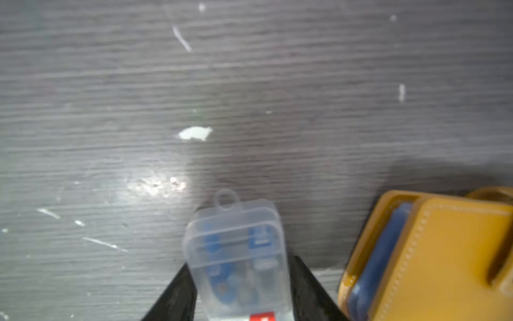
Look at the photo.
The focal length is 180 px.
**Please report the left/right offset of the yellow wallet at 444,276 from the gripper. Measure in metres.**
0.075 to the right

